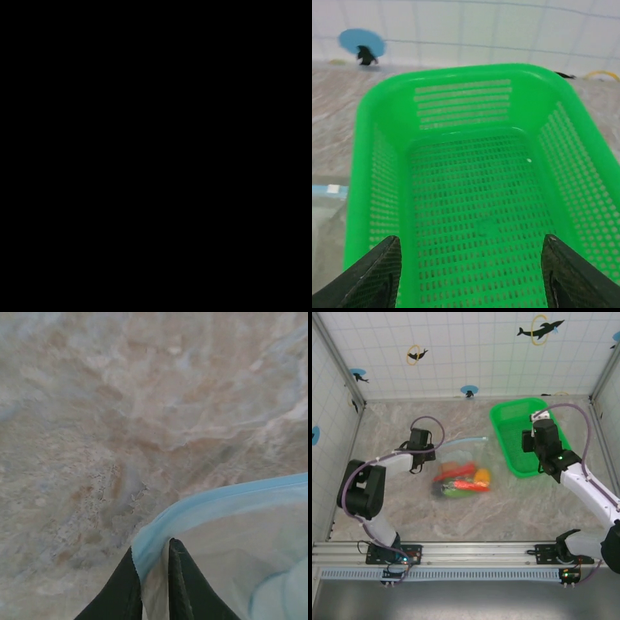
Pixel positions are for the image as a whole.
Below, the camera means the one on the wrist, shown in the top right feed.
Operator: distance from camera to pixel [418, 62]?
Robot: 519 mm.
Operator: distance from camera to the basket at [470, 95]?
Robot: 362 mm.
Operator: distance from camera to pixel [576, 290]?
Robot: 65 mm.
